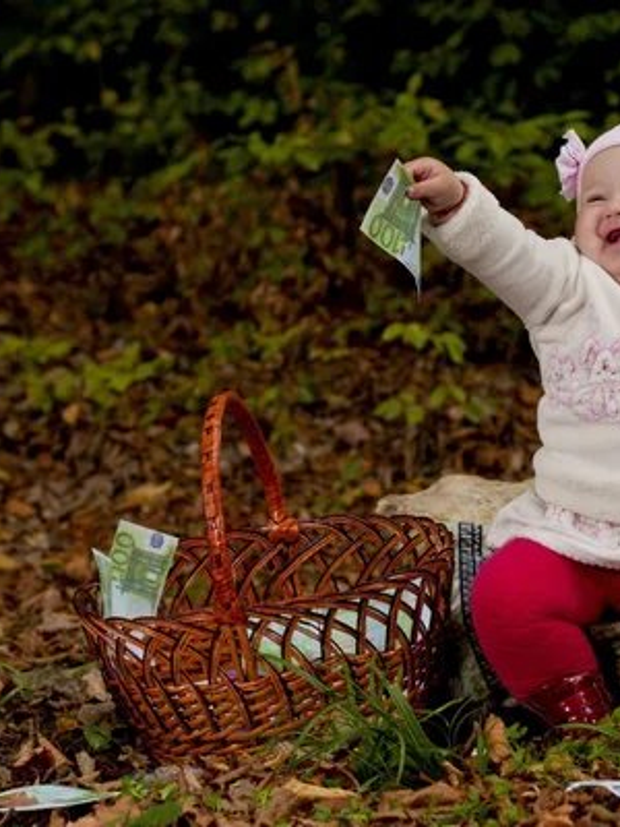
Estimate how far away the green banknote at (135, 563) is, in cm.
288.7
